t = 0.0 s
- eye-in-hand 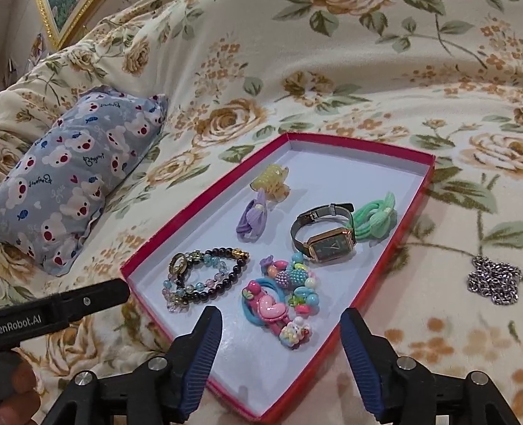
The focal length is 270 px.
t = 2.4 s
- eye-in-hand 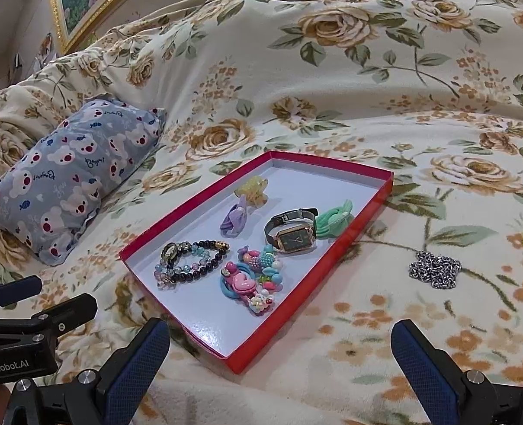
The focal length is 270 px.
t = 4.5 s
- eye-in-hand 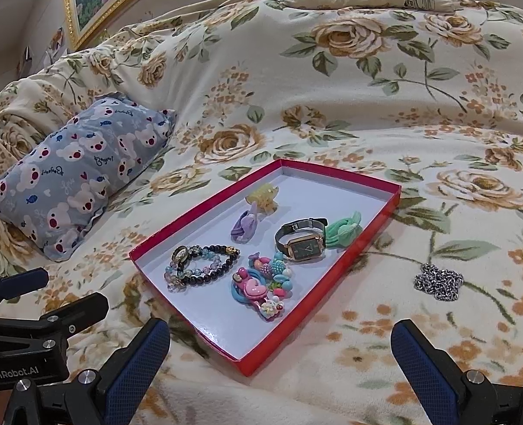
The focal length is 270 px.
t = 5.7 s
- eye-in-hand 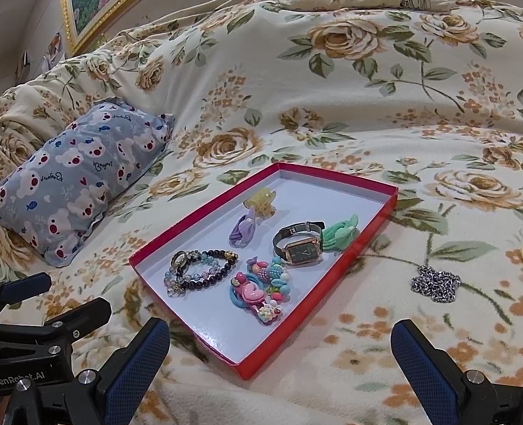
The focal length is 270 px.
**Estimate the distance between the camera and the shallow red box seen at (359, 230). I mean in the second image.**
Around 26.2 cm.

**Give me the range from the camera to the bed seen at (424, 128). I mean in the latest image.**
Around 48.5 cm.

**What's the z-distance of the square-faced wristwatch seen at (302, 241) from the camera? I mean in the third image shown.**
Around 26.1 cm.

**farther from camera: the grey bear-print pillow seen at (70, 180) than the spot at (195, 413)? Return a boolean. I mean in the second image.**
True

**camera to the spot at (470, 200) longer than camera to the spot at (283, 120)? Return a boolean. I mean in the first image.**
False

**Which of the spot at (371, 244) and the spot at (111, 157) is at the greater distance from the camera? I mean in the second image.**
The spot at (111, 157).

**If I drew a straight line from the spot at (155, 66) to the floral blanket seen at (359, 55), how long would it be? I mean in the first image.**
Around 55.8 cm.

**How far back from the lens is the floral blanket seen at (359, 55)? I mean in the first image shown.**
Around 43.8 cm.

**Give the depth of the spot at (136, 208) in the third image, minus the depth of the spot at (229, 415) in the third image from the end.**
44.0 cm.

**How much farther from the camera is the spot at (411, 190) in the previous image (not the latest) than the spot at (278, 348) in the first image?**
17.2 cm.

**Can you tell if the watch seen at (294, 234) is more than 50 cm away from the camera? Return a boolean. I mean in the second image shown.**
False

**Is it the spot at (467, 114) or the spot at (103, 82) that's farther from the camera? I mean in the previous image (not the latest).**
The spot at (103, 82).

